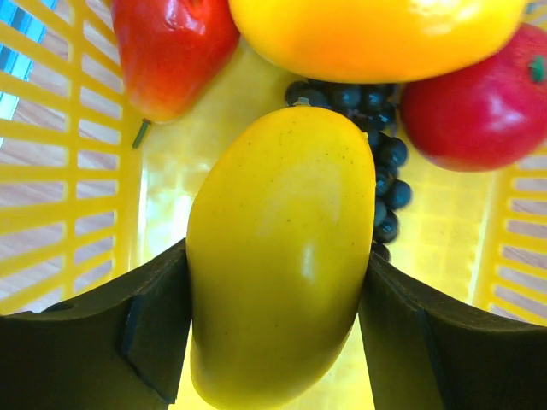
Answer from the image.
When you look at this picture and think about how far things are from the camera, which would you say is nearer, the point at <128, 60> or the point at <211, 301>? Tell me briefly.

Should be the point at <211, 301>.

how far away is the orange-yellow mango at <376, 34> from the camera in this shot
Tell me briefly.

Maybe 129 millimetres.

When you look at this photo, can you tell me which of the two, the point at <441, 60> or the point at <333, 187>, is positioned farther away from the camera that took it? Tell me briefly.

The more distant is the point at <441, 60>.

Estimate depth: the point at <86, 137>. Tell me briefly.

Around 169 millimetres.

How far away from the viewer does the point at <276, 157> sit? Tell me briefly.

It's 100 millimetres away.

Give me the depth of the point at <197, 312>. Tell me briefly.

Depth: 116 millimetres.

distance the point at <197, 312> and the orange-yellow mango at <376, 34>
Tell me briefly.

Around 124 millimetres, point to point.

